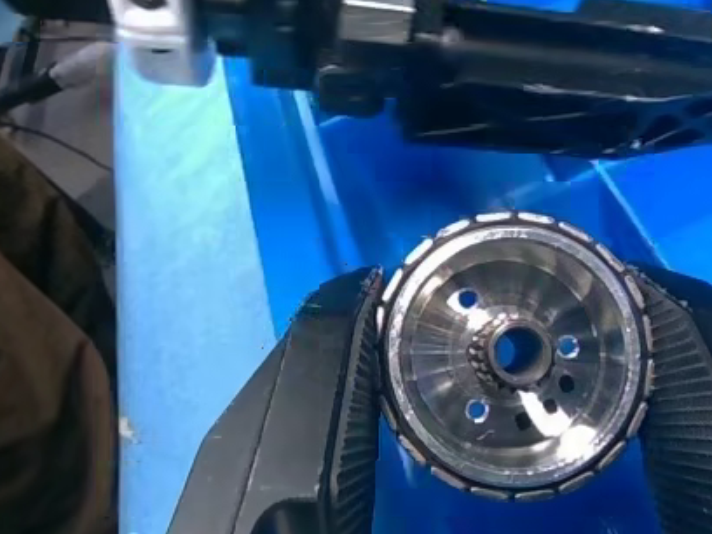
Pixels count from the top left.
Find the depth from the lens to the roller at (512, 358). 91 millimetres
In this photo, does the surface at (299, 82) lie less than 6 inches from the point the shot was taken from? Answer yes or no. yes
